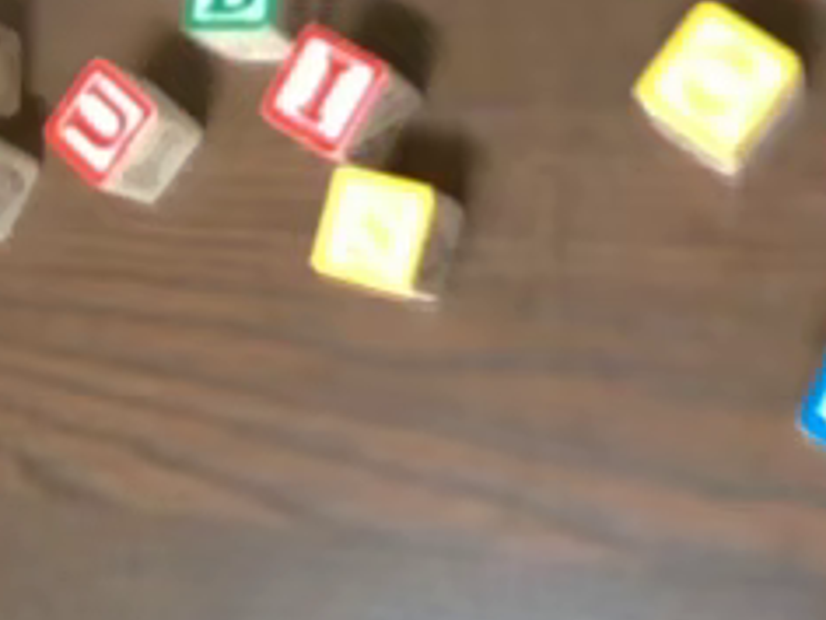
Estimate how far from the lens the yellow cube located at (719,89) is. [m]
Approximately 0.283 m.
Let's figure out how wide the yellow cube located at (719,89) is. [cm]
Something like 3.4 cm.
